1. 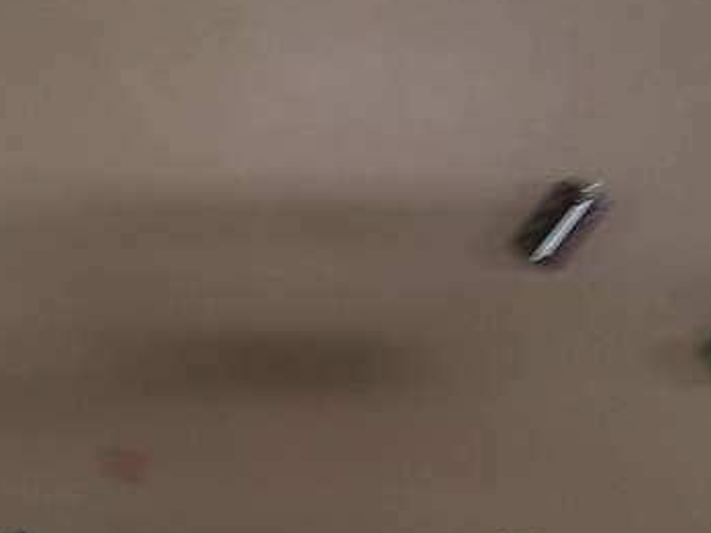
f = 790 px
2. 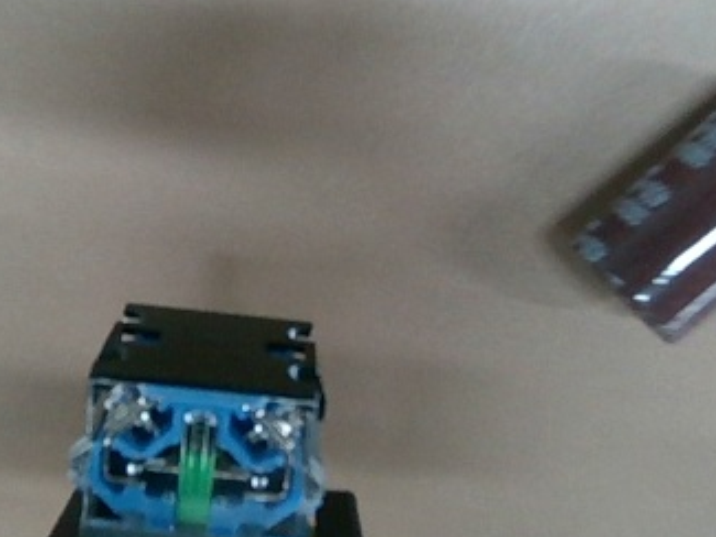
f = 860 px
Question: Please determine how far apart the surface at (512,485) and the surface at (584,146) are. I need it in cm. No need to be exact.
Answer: 9 centimetres

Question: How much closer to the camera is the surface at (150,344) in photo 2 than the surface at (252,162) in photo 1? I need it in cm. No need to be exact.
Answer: 34 centimetres

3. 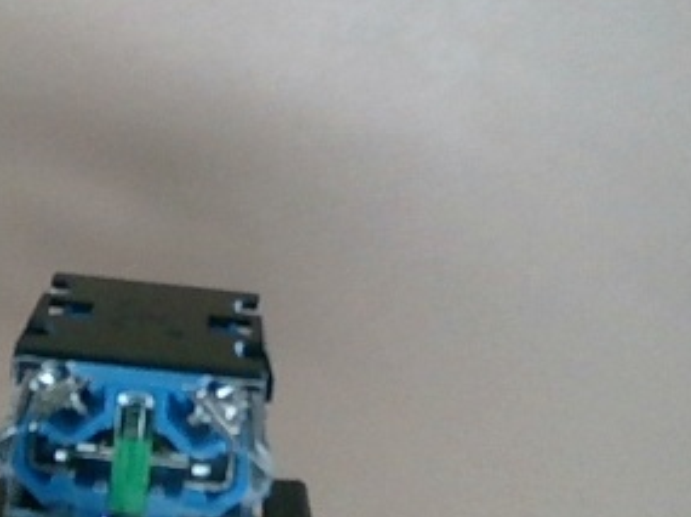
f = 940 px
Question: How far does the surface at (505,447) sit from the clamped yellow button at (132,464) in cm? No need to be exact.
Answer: 33 centimetres

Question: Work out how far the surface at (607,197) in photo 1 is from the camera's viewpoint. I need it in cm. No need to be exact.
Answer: 49 centimetres

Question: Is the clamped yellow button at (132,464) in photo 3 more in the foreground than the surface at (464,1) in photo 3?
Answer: yes

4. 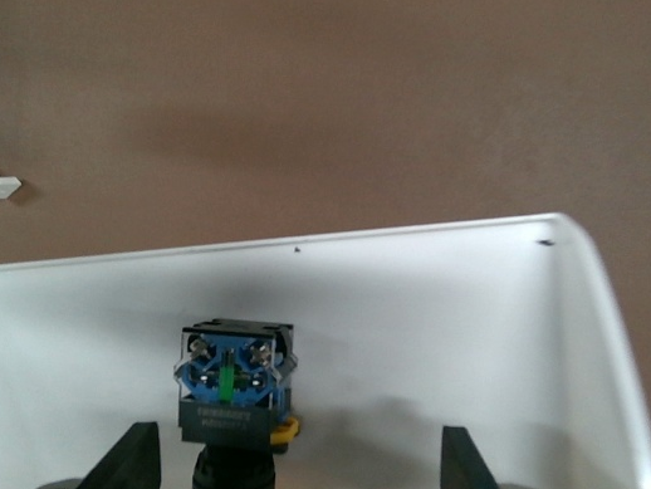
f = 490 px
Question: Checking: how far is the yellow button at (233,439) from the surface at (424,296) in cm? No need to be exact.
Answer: 13 centimetres

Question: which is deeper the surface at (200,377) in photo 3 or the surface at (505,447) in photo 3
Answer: the surface at (505,447) in photo 3

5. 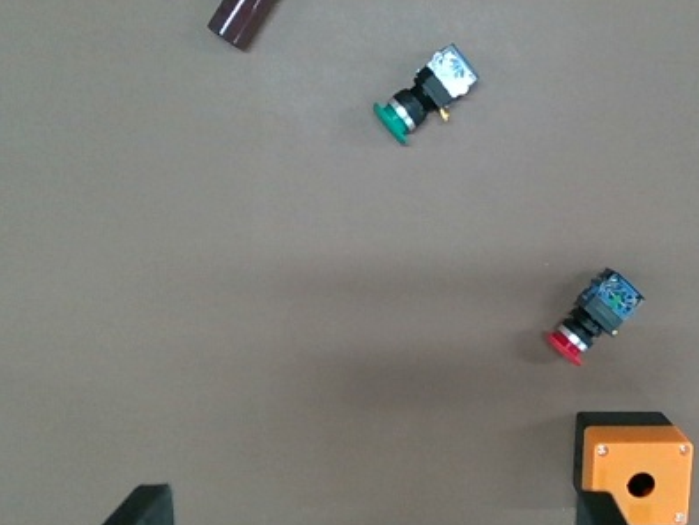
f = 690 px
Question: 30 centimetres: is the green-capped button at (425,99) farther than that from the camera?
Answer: yes

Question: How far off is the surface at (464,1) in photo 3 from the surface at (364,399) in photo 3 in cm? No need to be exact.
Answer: 17 centimetres

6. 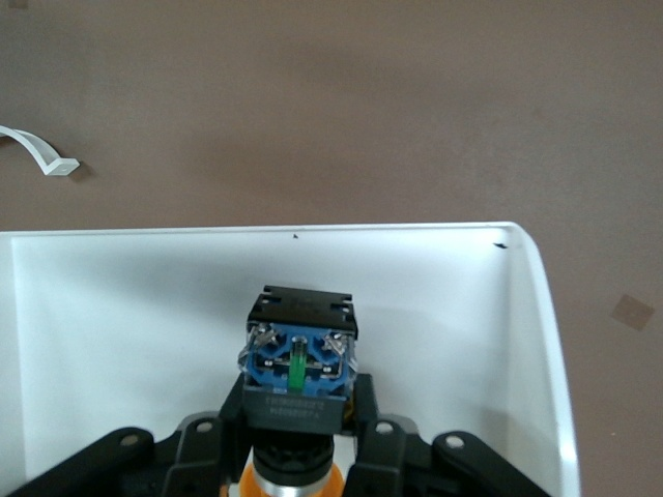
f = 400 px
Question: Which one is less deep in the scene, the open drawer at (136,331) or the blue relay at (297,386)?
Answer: the blue relay

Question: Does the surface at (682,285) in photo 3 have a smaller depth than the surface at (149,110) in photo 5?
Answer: yes

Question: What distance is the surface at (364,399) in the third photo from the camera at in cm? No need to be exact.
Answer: 42 centimetres

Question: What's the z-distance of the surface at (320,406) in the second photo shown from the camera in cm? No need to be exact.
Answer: 14 centimetres

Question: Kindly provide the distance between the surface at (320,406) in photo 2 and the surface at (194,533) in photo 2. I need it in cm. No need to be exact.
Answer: 3 centimetres

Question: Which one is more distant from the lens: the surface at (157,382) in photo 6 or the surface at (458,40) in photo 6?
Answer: the surface at (458,40) in photo 6

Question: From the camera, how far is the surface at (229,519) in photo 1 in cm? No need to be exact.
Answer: 52 centimetres

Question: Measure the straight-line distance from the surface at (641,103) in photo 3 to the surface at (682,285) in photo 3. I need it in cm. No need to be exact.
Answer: 8 centimetres

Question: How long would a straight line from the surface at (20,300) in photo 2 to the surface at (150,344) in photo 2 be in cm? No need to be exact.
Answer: 6 centimetres

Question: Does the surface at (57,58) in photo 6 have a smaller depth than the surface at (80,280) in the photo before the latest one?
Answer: yes

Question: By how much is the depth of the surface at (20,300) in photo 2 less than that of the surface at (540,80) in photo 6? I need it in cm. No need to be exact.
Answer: 17 centimetres

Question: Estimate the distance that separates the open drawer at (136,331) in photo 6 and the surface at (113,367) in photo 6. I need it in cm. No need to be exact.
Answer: 3 centimetres

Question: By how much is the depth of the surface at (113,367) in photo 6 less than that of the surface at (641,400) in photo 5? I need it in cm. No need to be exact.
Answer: 33 centimetres

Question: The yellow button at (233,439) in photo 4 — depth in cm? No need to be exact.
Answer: 24 centimetres

